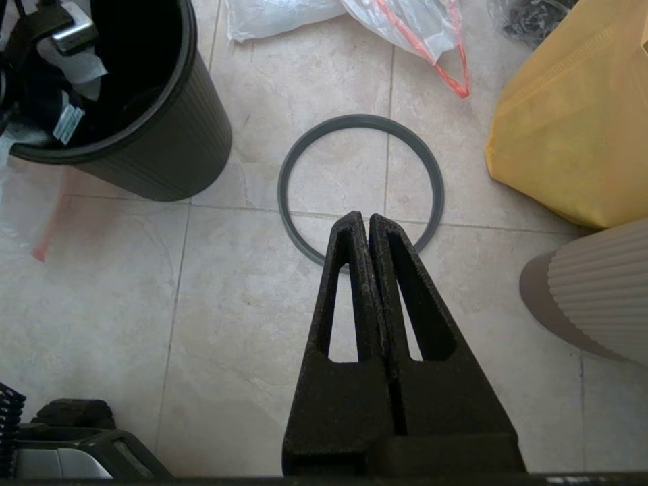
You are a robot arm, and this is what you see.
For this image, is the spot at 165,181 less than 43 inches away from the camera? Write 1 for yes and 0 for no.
1
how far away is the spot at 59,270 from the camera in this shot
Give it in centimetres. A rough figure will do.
Approximately 66 centimetres
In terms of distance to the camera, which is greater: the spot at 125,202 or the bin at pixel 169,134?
The spot at 125,202
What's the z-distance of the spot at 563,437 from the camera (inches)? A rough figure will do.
Approximately 24 inches
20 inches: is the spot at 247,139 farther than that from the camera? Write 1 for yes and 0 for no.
1
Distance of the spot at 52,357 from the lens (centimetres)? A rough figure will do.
Approximately 64 centimetres
